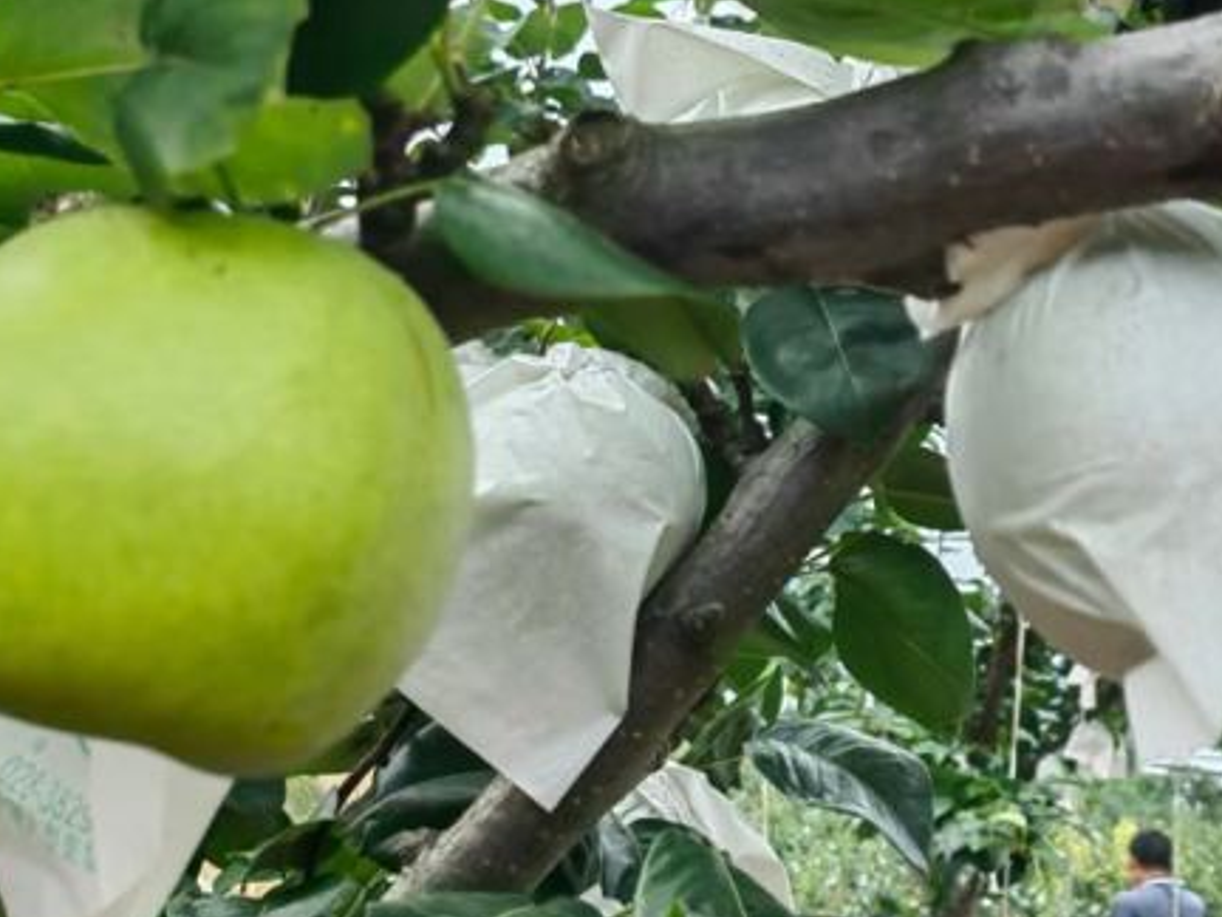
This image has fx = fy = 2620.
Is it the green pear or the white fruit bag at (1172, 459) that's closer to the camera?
the green pear
